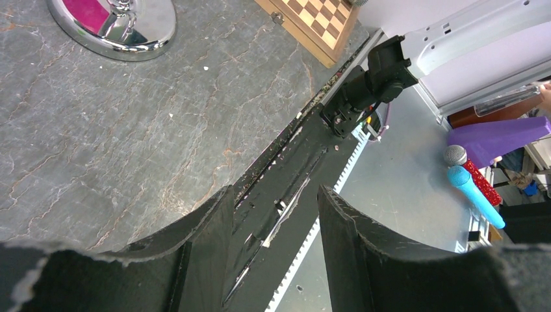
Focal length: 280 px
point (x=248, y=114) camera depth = 0.438 metres
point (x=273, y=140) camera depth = 0.451 metres
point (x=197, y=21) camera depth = 0.435 metres
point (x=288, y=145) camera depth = 0.462 metres
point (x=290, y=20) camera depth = 0.530 metres
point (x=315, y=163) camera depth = 0.479 metres
